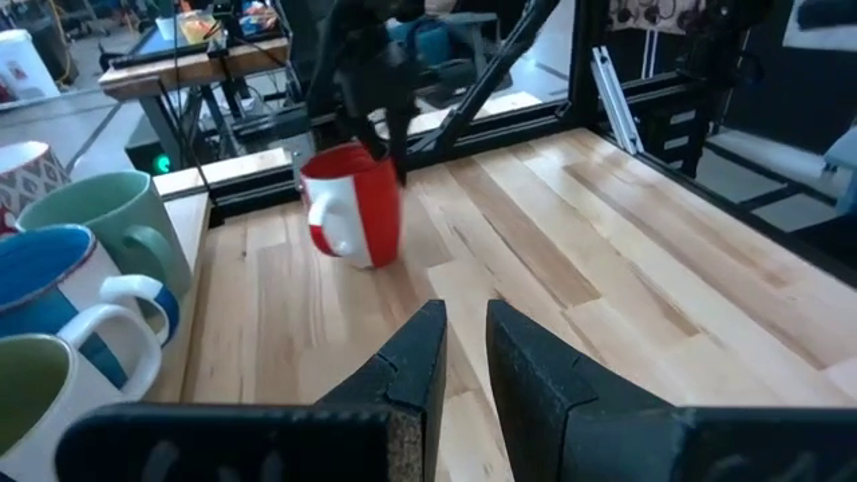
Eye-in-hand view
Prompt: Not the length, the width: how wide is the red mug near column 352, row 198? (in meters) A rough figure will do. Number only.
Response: 0.08

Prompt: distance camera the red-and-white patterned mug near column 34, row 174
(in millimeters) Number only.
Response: 373

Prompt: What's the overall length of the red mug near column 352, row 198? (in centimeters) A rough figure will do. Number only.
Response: 12

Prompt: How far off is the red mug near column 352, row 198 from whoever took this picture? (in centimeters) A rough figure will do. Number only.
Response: 38

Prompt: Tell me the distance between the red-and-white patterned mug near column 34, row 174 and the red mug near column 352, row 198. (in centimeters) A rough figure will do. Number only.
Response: 28

